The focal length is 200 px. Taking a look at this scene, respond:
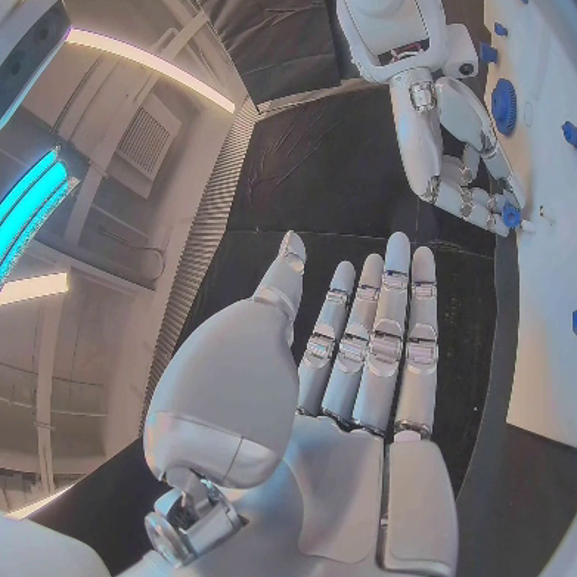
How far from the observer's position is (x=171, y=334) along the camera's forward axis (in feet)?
4.367

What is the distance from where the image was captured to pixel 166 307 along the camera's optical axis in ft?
4.859

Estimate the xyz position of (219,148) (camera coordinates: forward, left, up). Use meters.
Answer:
(1.694, 0.658, 1.098)

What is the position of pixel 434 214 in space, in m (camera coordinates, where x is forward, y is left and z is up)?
(0.611, -0.539, 0.222)

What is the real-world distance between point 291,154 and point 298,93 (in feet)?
1.779

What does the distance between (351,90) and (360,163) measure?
1.713 feet

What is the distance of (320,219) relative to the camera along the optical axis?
34.12 inches

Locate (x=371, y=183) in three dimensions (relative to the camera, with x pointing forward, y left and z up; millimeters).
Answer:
(773, -353, 359)

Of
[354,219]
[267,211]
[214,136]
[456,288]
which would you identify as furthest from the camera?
[214,136]

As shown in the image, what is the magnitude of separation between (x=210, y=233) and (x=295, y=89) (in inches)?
39.77

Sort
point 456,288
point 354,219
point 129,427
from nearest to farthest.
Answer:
1. point 456,288
2. point 354,219
3. point 129,427

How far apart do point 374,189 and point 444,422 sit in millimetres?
729

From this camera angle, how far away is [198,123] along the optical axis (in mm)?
2016

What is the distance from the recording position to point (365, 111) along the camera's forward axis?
875 millimetres

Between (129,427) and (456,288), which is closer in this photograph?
(456,288)

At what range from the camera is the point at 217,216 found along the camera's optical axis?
1.346m

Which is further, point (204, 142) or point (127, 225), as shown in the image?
point (204, 142)

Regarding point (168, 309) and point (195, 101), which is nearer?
point (168, 309)

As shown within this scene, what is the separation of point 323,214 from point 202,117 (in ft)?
7.334

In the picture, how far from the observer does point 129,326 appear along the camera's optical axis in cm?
154.8

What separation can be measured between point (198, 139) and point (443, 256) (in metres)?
2.468

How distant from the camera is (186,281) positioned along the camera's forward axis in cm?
138.4

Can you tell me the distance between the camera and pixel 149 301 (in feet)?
5.332
